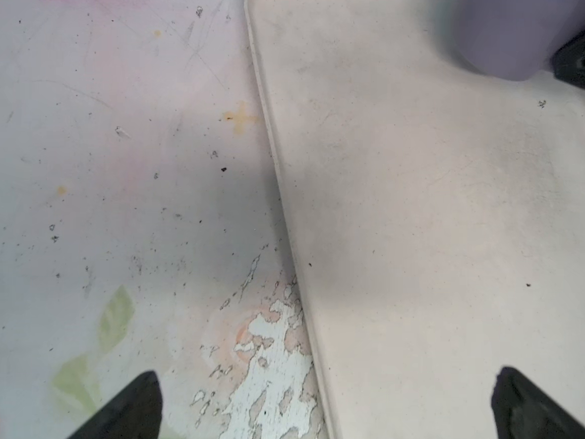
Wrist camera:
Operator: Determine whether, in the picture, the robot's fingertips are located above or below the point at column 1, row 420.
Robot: above
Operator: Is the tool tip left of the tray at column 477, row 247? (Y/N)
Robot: Y
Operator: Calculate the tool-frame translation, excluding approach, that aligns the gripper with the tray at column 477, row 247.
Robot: 104 mm right / 57 mm down
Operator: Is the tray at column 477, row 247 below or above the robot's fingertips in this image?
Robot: above
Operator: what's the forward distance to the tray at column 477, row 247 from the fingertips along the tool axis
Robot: 128 mm
